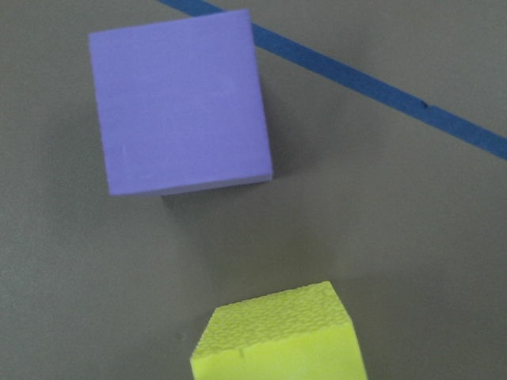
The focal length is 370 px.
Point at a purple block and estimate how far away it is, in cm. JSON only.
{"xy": [178, 102], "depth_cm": 13.1}
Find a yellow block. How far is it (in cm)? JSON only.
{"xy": [277, 340], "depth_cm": 12.1}
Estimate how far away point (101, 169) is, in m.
0.20
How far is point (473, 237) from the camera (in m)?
0.19
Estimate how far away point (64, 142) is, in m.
0.20
